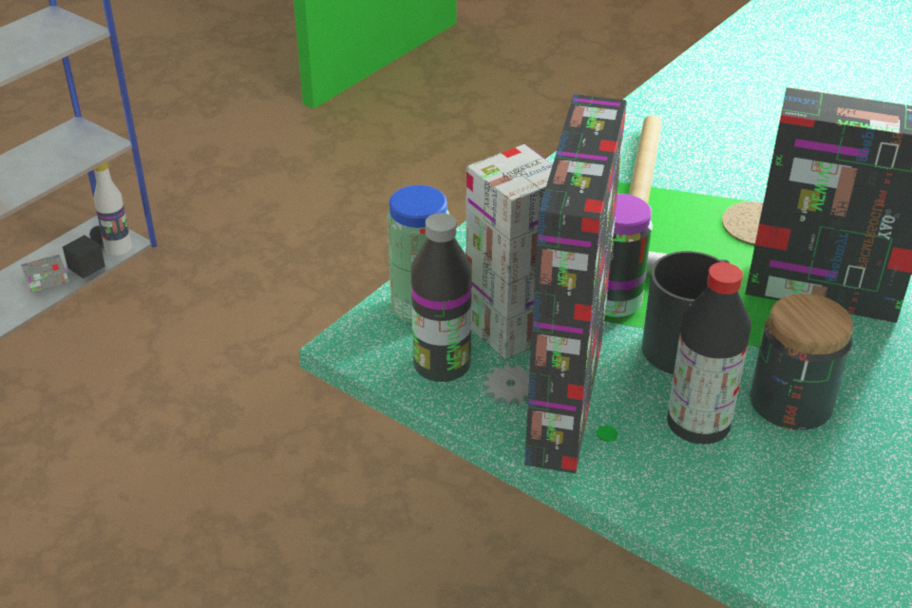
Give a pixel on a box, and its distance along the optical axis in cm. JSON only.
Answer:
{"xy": [504, 245], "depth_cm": 119.0}

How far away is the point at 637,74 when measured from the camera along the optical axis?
3.398m

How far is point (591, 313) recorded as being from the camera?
3.375 ft

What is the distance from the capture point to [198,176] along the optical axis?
2.997m

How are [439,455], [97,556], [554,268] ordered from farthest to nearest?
1. [439,455]
2. [97,556]
3. [554,268]

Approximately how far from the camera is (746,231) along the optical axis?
4.760ft

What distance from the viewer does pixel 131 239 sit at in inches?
109.32

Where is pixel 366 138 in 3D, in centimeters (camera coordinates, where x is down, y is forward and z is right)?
(-42.9, 313.6, -23.2)

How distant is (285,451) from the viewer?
2.278m

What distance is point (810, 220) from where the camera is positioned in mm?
1280

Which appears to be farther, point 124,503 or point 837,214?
point 124,503

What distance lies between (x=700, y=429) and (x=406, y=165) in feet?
6.411

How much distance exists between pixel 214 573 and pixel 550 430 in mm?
1112

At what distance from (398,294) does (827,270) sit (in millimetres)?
465

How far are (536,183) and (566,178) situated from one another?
161 millimetres

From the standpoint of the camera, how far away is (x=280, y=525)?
84.26 inches

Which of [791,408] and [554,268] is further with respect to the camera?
[791,408]

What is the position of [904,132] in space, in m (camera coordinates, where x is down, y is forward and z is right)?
(-0.168, 1.191, 0.441)
